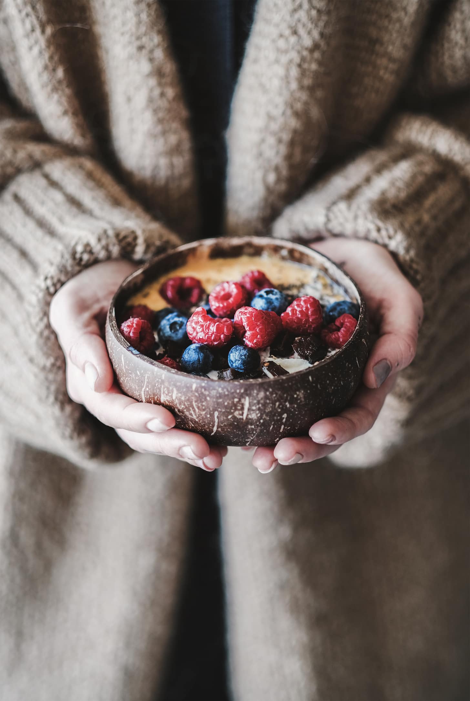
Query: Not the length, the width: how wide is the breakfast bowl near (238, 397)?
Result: Roughly 12.5 centimetres.
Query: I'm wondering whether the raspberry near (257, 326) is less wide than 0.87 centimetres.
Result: No
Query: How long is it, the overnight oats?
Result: Probably 12.4 centimetres.
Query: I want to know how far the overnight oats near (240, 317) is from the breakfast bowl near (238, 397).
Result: Around 4.8 centimetres, point to point.
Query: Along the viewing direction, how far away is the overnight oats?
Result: That's 33.4 centimetres.
